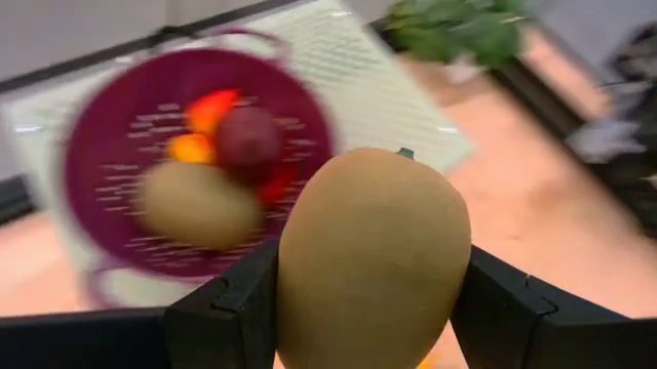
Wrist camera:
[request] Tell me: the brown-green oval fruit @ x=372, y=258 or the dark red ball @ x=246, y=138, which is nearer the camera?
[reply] the brown-green oval fruit
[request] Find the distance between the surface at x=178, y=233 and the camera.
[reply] 7.0 inches
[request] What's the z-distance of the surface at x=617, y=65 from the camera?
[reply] 13.8 inches
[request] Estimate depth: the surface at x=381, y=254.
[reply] 3.0 inches
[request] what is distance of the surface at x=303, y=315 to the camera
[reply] 3.1 inches
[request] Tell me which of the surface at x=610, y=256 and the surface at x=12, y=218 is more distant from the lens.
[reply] the surface at x=610, y=256
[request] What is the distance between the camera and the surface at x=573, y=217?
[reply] 18.4 inches
